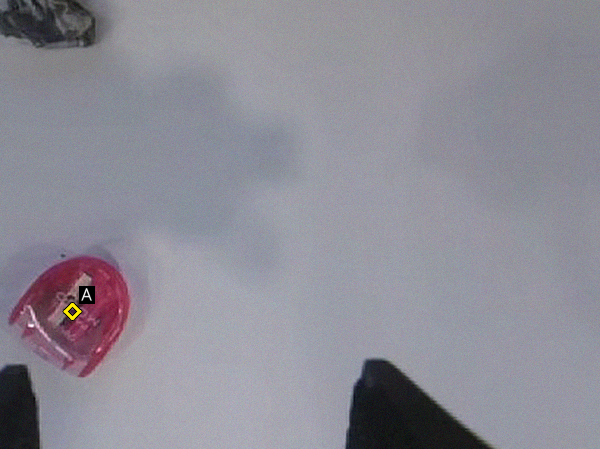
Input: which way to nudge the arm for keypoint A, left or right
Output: Left
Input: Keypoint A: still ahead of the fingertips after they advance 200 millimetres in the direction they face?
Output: Nope
